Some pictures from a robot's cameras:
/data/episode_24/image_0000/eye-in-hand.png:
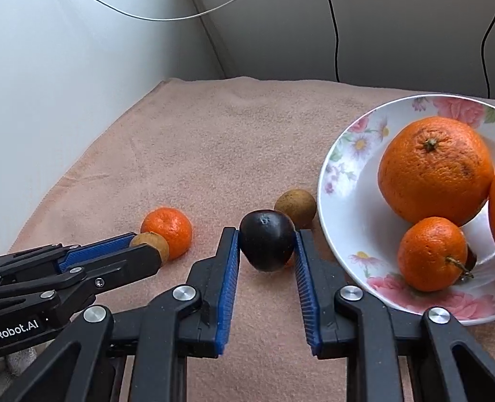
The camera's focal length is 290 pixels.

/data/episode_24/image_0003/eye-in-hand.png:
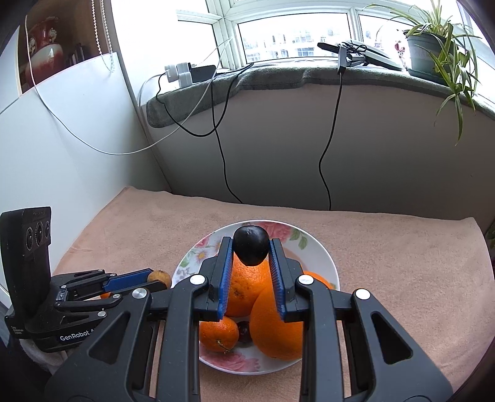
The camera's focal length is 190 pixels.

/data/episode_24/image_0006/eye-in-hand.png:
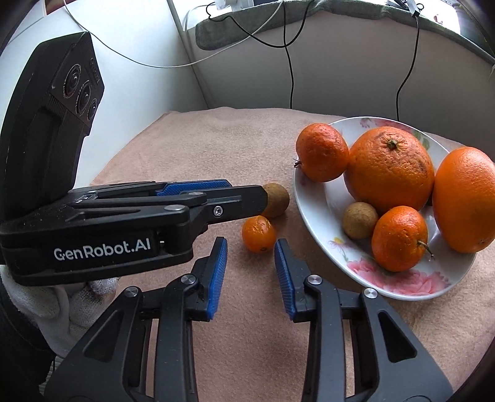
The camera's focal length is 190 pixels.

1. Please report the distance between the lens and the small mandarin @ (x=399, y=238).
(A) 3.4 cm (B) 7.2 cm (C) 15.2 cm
(B) 7.2 cm
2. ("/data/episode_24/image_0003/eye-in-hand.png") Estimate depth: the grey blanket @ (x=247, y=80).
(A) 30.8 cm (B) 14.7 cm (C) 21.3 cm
(A) 30.8 cm
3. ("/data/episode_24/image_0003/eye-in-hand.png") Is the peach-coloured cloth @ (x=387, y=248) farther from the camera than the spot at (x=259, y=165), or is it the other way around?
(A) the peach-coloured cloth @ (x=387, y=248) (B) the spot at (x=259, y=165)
(B) the spot at (x=259, y=165)
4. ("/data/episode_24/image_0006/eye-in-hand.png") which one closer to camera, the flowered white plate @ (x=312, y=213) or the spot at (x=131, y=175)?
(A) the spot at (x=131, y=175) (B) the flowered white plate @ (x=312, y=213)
(B) the flowered white plate @ (x=312, y=213)
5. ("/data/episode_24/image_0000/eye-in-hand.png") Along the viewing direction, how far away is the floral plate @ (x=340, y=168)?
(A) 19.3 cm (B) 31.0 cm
(A) 19.3 cm
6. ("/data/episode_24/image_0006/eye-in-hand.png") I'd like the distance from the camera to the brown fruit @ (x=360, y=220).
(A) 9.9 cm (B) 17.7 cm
(A) 9.9 cm
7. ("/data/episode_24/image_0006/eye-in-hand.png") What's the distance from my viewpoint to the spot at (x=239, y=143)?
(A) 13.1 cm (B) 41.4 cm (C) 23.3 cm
(C) 23.3 cm
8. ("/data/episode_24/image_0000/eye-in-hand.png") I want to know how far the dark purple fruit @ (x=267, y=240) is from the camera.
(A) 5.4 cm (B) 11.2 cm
(B) 11.2 cm
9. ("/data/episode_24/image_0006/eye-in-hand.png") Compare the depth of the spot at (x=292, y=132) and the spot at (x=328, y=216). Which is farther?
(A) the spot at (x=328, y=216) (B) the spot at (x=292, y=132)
(B) the spot at (x=292, y=132)
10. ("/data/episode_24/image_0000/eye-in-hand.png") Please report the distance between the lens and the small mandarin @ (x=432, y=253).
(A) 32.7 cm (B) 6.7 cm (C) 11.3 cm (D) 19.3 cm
(C) 11.3 cm
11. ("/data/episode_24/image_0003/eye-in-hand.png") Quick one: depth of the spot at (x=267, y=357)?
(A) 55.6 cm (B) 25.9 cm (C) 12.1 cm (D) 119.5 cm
(C) 12.1 cm
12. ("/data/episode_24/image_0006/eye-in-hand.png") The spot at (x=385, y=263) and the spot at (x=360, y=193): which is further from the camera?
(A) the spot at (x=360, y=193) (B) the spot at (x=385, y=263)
(A) the spot at (x=360, y=193)
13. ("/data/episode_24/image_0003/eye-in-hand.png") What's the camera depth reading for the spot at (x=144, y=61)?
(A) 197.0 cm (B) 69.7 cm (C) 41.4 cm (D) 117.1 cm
(C) 41.4 cm
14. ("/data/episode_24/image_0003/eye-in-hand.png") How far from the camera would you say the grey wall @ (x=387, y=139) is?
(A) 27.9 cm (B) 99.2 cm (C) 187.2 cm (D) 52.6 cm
(A) 27.9 cm
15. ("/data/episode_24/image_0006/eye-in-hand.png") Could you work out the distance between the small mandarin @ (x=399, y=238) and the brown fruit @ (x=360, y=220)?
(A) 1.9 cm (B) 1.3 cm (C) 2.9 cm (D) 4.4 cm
(C) 2.9 cm
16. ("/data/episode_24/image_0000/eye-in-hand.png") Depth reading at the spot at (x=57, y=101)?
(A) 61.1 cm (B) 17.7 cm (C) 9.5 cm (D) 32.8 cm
(D) 32.8 cm
